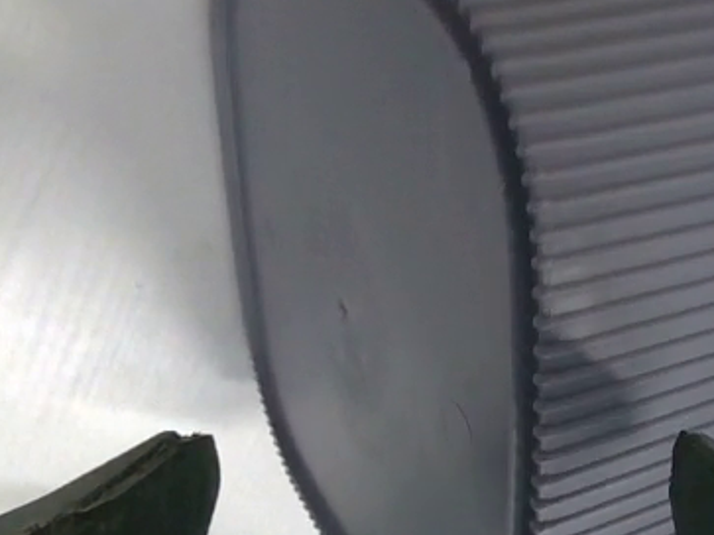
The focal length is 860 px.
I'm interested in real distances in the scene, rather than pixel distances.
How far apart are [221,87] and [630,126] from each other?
0.17 m

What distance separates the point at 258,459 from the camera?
1.268 ft

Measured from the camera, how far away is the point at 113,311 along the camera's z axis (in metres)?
0.33

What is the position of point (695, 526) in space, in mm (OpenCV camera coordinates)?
(51, 39, 123)

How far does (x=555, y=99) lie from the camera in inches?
5.96

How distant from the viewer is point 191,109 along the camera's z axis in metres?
0.32

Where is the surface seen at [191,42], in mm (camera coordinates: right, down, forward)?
(-57, -76, 311)

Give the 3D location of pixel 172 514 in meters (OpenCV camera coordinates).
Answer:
(-0.028, 0.038, 0.130)

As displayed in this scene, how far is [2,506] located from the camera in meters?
0.34

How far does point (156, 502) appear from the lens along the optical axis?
122mm

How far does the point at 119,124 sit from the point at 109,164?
0.047 feet

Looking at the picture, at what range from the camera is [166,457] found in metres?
0.13

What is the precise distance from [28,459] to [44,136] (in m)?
0.13

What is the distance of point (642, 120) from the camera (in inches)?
6.05

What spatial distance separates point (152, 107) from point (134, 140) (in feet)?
0.04

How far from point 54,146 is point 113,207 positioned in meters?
0.03

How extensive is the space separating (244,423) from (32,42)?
173mm

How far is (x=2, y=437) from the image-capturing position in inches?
13.12
